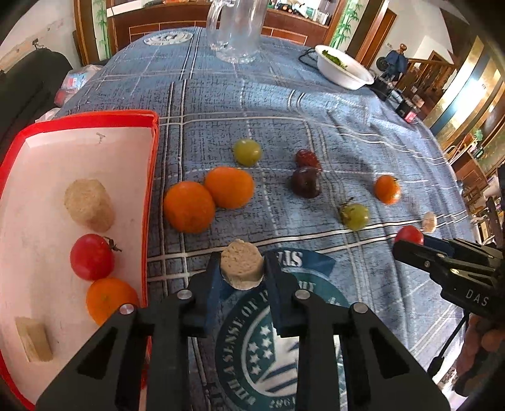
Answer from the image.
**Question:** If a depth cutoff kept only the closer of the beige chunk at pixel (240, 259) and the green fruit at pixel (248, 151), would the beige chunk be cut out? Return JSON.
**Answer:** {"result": "no"}

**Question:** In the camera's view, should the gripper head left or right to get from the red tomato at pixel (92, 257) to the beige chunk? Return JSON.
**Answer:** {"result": "right"}

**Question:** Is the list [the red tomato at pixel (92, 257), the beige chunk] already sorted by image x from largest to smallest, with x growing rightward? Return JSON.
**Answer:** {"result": "no"}

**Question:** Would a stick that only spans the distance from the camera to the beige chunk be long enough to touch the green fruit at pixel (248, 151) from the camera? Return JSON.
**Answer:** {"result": "no"}

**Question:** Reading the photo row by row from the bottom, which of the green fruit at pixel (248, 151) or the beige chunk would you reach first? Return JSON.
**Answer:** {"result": "the beige chunk"}

